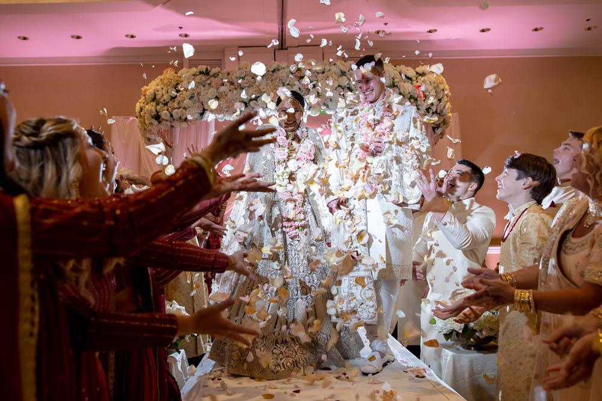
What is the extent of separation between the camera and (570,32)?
7.00 metres

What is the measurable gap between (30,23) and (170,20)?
1.79 meters

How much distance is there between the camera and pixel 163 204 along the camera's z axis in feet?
3.61

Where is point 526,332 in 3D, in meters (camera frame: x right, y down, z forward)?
(1.15, 0.67, 2.56)

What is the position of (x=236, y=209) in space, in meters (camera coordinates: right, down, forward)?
(-0.48, 0.07, 3.73)

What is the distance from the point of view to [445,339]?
11.5 feet

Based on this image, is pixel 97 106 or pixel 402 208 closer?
pixel 402 208

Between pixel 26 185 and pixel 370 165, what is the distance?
2665mm

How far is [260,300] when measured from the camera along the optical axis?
3398 millimetres

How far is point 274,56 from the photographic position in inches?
278

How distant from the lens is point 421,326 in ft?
12.4

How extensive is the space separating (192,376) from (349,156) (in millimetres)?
1857

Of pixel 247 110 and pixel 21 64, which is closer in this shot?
pixel 247 110

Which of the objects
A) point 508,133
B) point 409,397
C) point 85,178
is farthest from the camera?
point 508,133

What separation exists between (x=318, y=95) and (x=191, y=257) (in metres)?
2.33

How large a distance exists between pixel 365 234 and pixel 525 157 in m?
1.14

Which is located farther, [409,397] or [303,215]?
[303,215]

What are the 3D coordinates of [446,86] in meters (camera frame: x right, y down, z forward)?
(1.15, -0.90, 3.98)

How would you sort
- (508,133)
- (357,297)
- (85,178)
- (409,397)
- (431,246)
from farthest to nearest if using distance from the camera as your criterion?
(508,133), (431,246), (357,297), (409,397), (85,178)

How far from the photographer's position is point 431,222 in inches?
158

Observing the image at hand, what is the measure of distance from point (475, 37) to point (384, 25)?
144 centimetres

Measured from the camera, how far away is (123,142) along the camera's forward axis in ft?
24.3

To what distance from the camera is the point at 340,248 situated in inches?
139
